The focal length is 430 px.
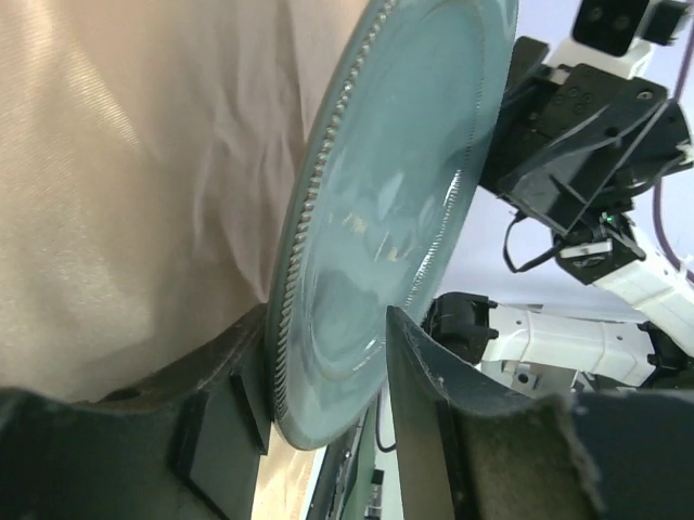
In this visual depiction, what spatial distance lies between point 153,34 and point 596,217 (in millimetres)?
344

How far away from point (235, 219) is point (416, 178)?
98mm

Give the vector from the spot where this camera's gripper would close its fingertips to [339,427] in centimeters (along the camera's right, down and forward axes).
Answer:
(0.0, 5.5, 3.6)

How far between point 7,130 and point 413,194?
0.171 metres

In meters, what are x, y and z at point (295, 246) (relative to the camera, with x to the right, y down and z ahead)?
(-0.013, -0.004, 0.101)

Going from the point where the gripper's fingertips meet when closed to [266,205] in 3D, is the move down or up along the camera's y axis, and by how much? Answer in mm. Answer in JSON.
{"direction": "up", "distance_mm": 40}

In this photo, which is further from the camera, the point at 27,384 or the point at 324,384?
the point at 324,384

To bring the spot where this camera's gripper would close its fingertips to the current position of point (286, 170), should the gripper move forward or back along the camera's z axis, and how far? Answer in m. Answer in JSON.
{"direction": "forward", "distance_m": 0.040}

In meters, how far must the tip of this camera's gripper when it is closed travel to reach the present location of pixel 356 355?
0.054

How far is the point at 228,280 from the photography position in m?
0.147

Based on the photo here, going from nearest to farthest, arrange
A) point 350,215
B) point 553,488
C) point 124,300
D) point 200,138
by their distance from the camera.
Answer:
point 553,488 → point 124,300 → point 200,138 → point 350,215

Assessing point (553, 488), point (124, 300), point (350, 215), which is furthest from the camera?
point (350, 215)

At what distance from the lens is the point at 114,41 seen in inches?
3.42

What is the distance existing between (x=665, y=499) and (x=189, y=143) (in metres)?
0.121

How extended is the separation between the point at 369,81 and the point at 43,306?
8.9 centimetres

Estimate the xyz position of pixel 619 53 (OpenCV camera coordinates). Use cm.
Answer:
(17.3, -13.5, 26.6)

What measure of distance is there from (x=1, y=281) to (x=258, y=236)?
0.102m

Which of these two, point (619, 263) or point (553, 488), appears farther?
point (619, 263)

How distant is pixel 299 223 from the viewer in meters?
0.099

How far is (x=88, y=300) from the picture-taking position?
0.089 m

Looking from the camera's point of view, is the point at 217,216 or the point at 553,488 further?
the point at 217,216

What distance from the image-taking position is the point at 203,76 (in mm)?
119

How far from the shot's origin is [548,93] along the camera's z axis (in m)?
0.268

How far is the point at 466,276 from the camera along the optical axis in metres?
0.878

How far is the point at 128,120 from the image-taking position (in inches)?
3.69

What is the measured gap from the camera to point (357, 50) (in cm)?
9.6

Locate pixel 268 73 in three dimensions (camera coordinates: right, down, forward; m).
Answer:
(-0.031, -0.072, 0.159)
